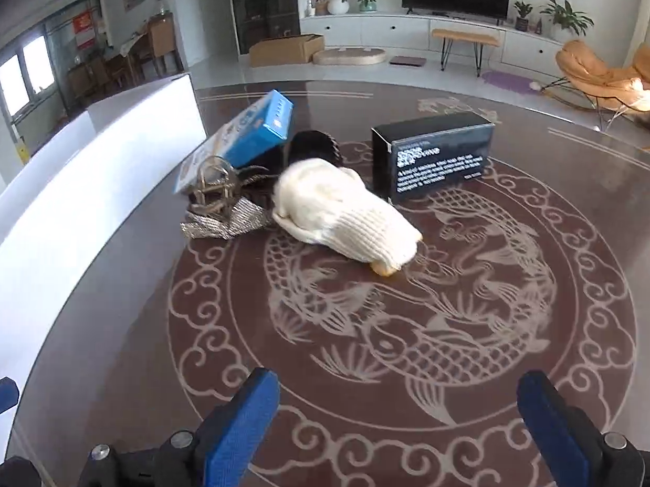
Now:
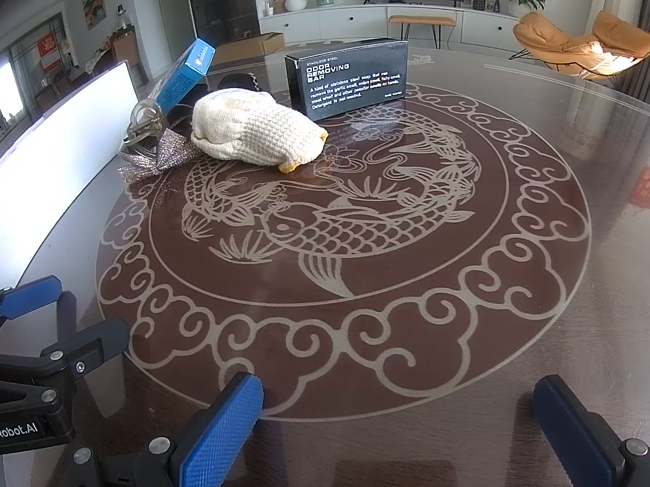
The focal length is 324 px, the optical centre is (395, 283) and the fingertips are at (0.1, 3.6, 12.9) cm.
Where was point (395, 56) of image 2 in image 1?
[481, 140]
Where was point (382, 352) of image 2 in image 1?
[477, 472]
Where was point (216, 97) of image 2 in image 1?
[303, 177]
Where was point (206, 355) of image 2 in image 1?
[326, 468]
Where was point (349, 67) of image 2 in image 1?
[438, 151]
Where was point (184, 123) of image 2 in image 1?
[257, 184]
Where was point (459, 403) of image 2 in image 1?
out of view
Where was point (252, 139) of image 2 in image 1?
[345, 233]
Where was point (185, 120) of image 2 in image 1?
[259, 182]
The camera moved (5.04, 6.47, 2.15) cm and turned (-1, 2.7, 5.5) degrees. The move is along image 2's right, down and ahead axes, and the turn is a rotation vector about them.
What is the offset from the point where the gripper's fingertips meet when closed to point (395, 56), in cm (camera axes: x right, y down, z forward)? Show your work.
Same point in image 1: (481, 140)
Lens distortion: too large to triangulate
Estimated depth ≈ 23.2 cm
Right of the camera ≈ 0.0 cm
Down from the camera ≈ -19.8 cm
From the fingertips = (right, down, depth) - fingertips = (0.0, -19.8, 23.2) - (0.1, 3.6, 12.9) = (-0.1, -23.4, 10.3) cm
Would the fingertips close on that exact spot? no
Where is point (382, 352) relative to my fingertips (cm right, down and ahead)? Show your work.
Same point in image 1: (477, 472)
Lens distortion: too large to triangulate
Estimated depth ≈ 12.7 cm
Right of the camera = (x - centre x) * depth / focal length = (382 - 395) * 12.7 / 324 = -0.5 cm
Down from the camera = (y - centre y) * depth / focal length = (352 - 283) * 12.7 / 324 = 2.7 cm
From the fingertips = (right, down, depth) - fingertips = (-0.5, 2.7, 12.7) - (0.1, 3.6, 12.9) = (-0.6, -0.9, -0.2) cm
Would the fingertips close on that exact spot? yes
